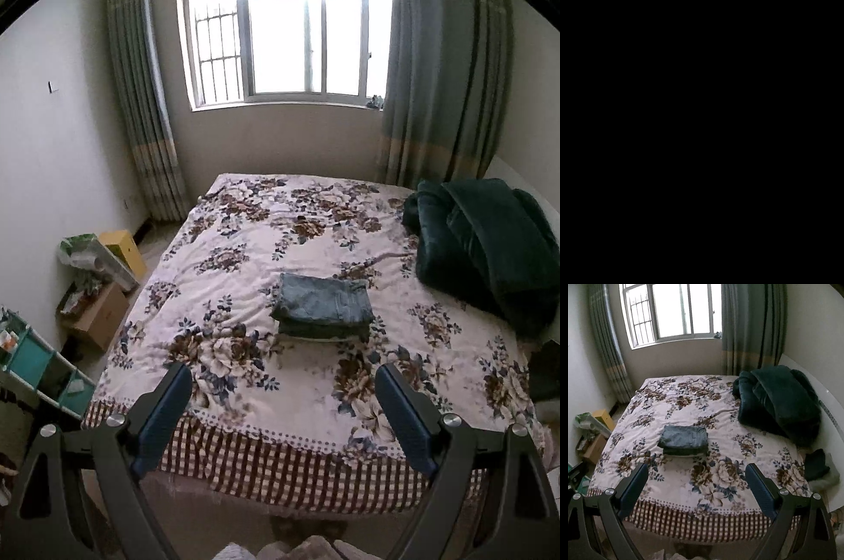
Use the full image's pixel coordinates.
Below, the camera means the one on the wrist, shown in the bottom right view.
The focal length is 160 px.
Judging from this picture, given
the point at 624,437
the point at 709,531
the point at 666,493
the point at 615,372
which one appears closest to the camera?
the point at 709,531

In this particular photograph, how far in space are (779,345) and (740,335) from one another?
2.324ft

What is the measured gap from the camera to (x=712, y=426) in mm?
1084

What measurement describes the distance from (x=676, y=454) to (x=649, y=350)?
5.409 ft

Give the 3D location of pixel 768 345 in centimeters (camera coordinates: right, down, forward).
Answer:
(99.8, -120.0, 165.4)

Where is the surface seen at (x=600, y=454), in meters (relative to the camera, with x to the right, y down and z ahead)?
(-1.278, 0.382, 1.188)

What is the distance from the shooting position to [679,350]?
1.695 m

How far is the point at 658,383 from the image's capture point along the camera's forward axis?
161.3cm

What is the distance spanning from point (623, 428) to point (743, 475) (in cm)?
109.6

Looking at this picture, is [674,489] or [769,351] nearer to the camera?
[674,489]

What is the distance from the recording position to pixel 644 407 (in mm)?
1271

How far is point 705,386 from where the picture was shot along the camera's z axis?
1534 millimetres

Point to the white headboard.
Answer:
[839, 428]

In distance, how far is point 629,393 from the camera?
6.266 ft

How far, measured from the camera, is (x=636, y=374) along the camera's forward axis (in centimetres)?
186.4

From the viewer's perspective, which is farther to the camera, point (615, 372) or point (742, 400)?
point (615, 372)

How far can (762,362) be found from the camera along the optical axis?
185.4 cm

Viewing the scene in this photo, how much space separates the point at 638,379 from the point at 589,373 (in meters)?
0.868
